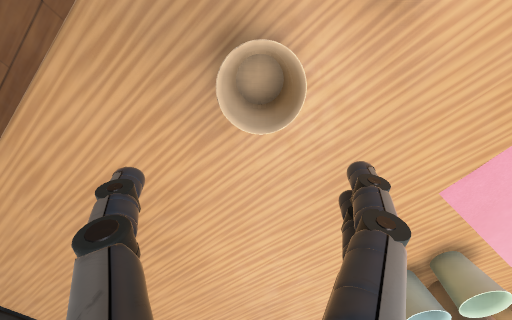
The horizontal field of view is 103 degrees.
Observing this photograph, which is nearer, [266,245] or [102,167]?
[102,167]

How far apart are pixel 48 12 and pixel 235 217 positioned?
1191 millimetres

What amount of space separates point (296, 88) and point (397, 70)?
157mm

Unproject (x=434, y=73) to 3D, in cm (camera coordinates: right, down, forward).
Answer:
(23.3, -11.3, 26.8)

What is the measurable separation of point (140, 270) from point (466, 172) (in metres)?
0.471

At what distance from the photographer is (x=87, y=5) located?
23.5 cm

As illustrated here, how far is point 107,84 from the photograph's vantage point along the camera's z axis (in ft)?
0.903

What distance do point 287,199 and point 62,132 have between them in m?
0.367

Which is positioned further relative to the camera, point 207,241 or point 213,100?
point 207,241

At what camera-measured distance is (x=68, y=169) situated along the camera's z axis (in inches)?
13.28

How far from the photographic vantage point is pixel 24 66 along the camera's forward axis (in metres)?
0.950

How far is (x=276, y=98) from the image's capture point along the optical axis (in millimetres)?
276

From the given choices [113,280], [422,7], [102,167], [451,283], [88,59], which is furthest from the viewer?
[451,283]

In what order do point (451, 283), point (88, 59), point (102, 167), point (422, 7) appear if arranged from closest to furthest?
point (422, 7) → point (88, 59) → point (102, 167) → point (451, 283)

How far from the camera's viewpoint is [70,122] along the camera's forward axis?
0.300m

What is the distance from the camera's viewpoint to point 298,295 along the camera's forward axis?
504mm

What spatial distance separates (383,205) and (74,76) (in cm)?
36.9

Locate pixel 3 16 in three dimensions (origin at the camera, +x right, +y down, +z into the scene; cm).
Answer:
(-105.8, -60.1, 86.1)

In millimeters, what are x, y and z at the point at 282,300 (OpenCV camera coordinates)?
(66, 351, 514)

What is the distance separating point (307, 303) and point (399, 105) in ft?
1.647

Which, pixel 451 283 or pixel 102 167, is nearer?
pixel 102 167

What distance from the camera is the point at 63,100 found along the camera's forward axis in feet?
0.936

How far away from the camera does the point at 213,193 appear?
360 mm
